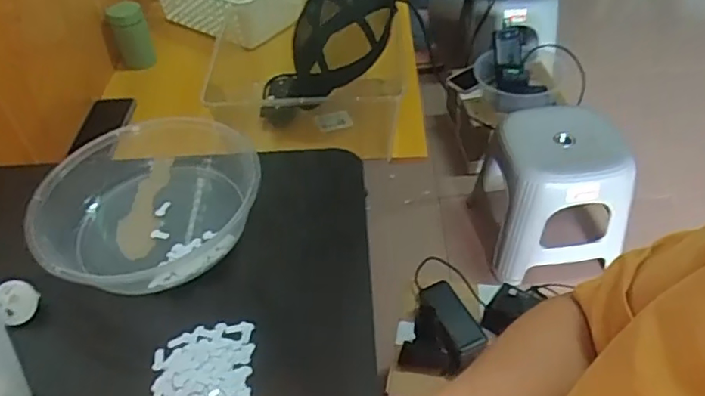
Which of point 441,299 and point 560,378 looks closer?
point 560,378

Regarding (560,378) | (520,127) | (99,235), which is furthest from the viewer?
(520,127)

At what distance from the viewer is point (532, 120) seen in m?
1.32

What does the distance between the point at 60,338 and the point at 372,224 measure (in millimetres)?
1129

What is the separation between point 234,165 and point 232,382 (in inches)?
8.94

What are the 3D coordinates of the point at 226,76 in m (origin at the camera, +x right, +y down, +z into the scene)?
(-0.258, -0.249, 1.188)

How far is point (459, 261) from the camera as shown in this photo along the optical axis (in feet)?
4.68

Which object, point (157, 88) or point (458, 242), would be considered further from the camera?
point (458, 242)

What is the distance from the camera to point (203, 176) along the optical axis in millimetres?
547

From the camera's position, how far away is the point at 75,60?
3.714 feet

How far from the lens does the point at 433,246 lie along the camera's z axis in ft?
5.25

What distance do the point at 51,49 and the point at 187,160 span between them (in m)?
0.71

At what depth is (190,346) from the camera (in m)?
0.42

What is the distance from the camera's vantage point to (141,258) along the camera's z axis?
1.605 feet

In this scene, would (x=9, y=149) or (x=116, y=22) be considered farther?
(x=116, y=22)

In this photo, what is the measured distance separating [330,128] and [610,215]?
661mm

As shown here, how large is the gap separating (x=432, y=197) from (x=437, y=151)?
0.13 meters

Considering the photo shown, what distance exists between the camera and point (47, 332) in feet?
1.45

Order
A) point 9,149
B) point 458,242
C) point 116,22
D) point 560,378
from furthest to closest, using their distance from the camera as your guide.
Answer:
point 458,242
point 116,22
point 9,149
point 560,378

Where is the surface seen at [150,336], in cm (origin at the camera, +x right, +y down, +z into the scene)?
(-15.3, 10.5, 43.6)

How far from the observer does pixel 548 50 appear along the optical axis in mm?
1549

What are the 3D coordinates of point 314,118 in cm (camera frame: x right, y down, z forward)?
(-6.6, -13.7, 99.3)

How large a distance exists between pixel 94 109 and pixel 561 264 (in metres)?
1.05
